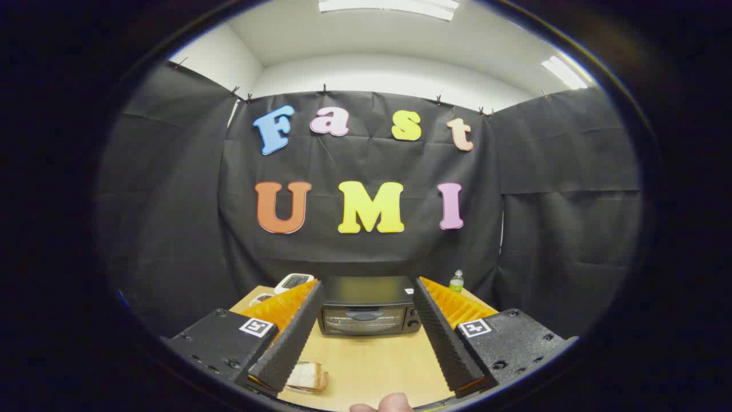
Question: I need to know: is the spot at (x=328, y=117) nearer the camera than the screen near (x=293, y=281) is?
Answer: no

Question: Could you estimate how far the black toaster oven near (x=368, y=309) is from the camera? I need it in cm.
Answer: 48.1

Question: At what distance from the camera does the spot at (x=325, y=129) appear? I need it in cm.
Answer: 95.6

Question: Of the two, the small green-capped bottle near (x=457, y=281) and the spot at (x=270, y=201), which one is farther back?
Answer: spot at (x=270, y=201)

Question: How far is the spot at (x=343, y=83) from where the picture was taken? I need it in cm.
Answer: 100.1

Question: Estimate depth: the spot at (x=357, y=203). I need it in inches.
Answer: 38.1

